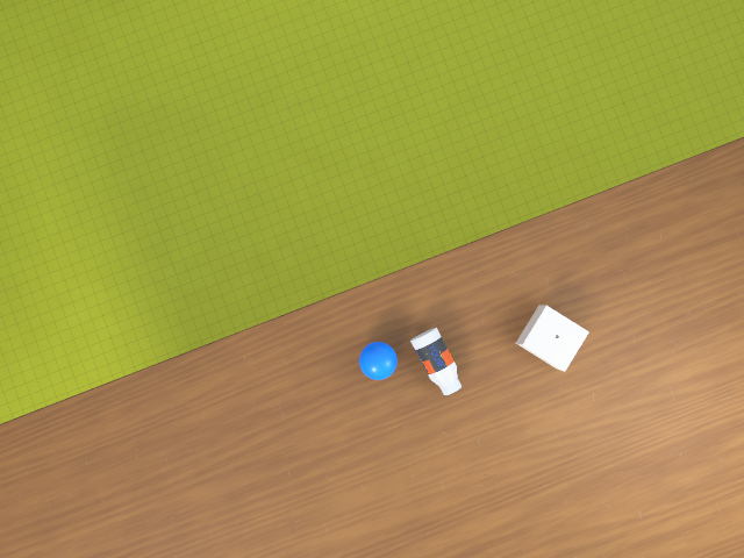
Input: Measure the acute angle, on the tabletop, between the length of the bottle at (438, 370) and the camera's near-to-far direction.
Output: roughly 27 deg
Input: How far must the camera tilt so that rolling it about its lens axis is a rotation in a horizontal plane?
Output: roughly 2 deg
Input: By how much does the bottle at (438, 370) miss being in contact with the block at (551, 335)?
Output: roughly 0.101 m
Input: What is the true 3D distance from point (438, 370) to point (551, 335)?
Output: roughly 0.176 m
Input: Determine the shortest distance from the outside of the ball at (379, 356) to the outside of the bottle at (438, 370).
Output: roughly 0.029 m
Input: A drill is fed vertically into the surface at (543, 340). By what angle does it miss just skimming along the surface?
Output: roughly 90 deg
